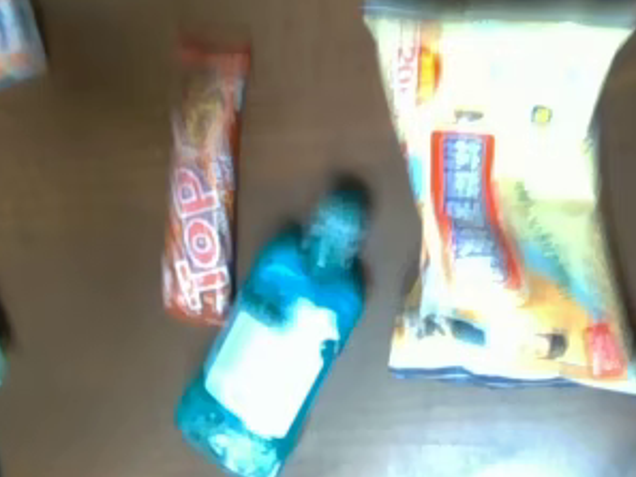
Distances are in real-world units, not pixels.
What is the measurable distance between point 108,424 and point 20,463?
8.6 centimetres

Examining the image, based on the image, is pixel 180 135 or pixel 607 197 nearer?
pixel 607 197

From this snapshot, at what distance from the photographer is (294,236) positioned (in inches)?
16.91

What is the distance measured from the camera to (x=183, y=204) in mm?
439

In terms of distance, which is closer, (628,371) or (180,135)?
(628,371)

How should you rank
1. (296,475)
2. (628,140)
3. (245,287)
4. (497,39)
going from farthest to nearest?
1. (296,475)
2. (245,287)
3. (628,140)
4. (497,39)

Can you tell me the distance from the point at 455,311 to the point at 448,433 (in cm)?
10.2

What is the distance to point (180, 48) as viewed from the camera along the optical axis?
452 millimetres

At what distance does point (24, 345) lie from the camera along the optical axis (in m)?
0.51

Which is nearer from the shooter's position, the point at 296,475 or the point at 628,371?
the point at 628,371

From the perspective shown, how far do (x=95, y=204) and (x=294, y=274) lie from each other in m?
0.17

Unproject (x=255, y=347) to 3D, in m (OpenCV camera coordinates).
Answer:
(-0.036, 0.062, 0.405)

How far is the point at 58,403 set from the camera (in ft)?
1.66

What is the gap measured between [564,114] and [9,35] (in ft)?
1.18

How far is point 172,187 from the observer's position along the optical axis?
462mm

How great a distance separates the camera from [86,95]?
0.48 meters

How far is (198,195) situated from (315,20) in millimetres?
131

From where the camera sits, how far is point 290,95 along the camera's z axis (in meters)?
0.43

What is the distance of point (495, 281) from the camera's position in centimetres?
34.8

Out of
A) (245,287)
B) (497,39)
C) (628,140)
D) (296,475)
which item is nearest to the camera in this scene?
(497,39)

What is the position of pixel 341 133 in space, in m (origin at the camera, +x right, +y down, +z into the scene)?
(0.015, -0.065, 0.425)

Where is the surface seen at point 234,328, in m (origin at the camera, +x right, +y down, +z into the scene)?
(-0.049, 0.053, 0.417)

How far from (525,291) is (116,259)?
0.906 feet
